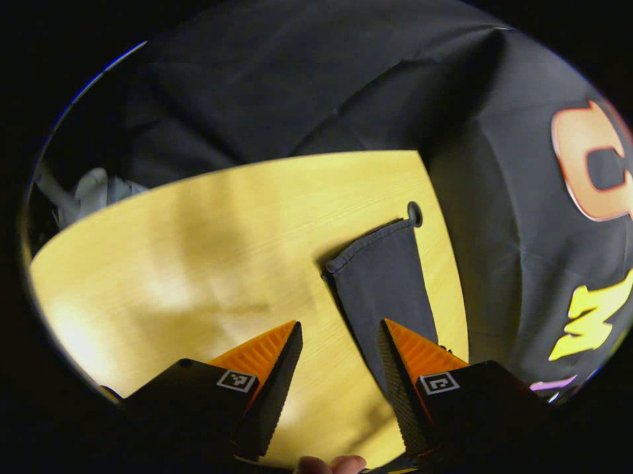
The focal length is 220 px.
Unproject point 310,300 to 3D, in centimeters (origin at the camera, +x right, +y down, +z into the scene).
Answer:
(-0.7, 7.7, 21.6)

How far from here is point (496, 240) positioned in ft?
1.091

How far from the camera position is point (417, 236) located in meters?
0.362

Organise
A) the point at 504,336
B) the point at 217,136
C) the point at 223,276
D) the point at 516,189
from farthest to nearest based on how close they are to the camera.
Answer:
the point at 217,136
the point at 504,336
the point at 516,189
the point at 223,276

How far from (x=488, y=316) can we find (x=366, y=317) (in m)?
0.457

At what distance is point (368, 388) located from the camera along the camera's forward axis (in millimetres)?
226

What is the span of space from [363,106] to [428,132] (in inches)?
7.95

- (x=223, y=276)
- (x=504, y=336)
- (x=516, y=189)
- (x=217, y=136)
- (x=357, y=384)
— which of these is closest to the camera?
(x=223, y=276)

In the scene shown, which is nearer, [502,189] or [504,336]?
[502,189]

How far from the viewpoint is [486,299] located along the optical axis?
1.297 ft

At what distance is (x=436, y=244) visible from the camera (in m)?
0.406

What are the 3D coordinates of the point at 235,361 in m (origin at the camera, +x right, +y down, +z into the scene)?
(-0.046, 0.073, 0.087)

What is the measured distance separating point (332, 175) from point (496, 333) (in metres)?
0.661

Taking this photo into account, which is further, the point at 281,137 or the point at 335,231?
the point at 281,137

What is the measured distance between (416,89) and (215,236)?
52.7 centimetres

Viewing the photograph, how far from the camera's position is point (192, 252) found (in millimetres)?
161

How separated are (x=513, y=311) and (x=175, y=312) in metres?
0.657

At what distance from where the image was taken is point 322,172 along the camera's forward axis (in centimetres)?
26.1

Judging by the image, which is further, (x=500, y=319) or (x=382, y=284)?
(x=500, y=319)

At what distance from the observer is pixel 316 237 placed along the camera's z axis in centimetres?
23.8

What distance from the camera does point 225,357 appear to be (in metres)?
0.090

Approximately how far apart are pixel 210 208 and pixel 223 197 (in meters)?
0.018

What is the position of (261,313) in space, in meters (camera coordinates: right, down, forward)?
(-0.054, 0.081, 0.183)
